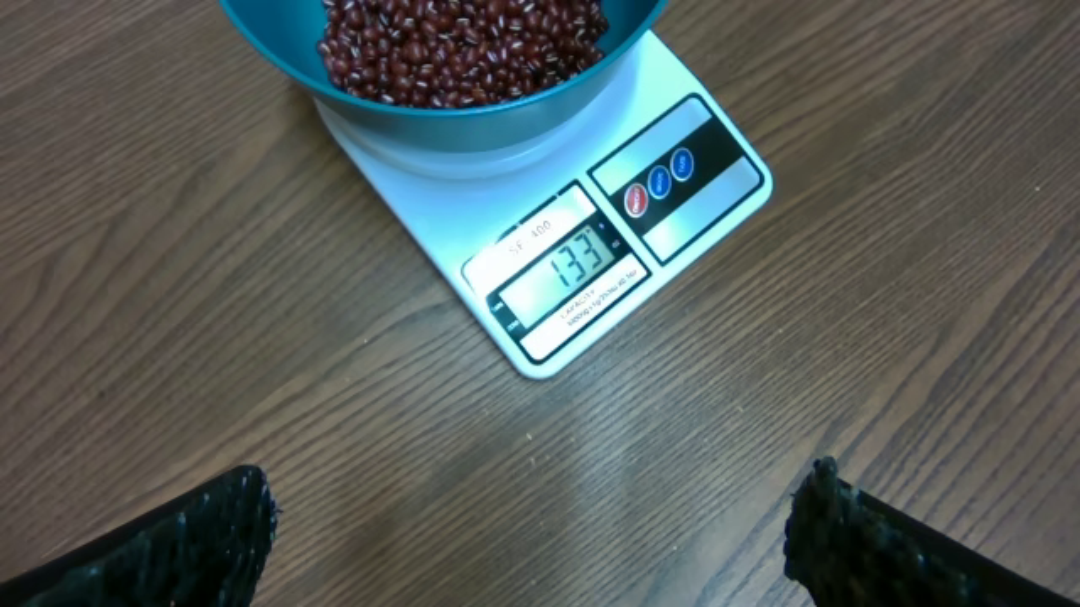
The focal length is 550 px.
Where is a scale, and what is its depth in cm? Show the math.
Position in the image: (557, 221)
Edge pixels: (424, 250), (672, 54)
Apparent size = √((672 − 424)² + (250 − 54)²) = 316 px
Physical size ≈ 15.1 cm
Depth = focal length × physical size ÷ apparent size = 550 × 15.1 ÷ 316 = 26.3 cm
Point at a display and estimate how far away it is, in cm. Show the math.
Position in the image: (583, 255)
Edge pixels: (511, 311), (600, 241)
Apparent size = √((600 − 511)² + (311 − 241)²) = 113 px
Physical size ≈ 5.1 cm
Depth = focal length × physical size ÷ apparent size = 550 × 5.1 ÷ 113 = 24.8 cm
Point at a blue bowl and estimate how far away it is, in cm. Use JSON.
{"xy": [478, 127], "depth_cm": 18.2}
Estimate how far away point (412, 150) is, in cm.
22.5
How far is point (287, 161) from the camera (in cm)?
27.2
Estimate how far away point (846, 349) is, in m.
0.260
